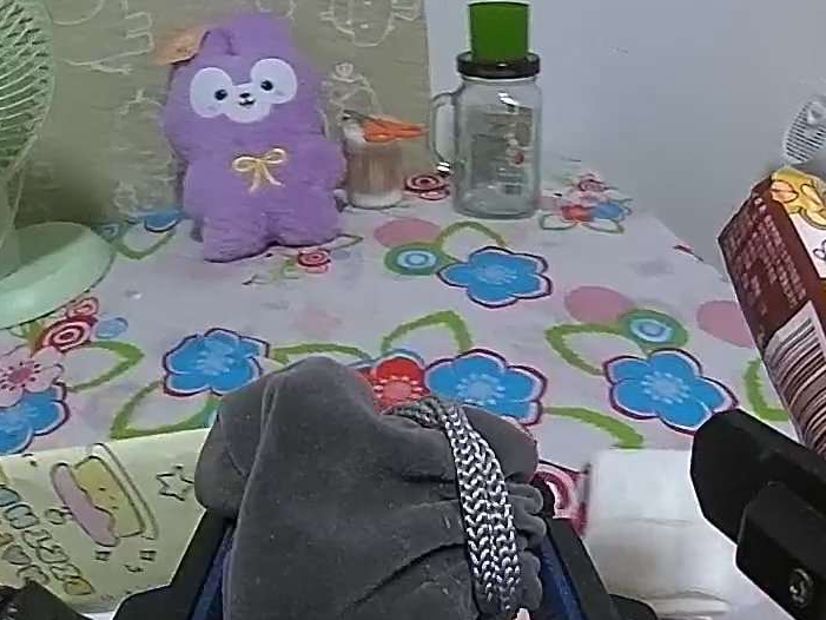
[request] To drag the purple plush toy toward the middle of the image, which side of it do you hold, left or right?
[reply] Right
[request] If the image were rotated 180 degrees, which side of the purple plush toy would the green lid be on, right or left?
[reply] Left
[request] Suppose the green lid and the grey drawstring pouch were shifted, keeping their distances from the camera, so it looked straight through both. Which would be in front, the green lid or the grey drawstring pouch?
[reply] The grey drawstring pouch
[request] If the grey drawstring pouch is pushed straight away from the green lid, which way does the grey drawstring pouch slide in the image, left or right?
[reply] Left
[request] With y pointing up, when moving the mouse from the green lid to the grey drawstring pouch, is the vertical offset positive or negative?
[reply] Negative
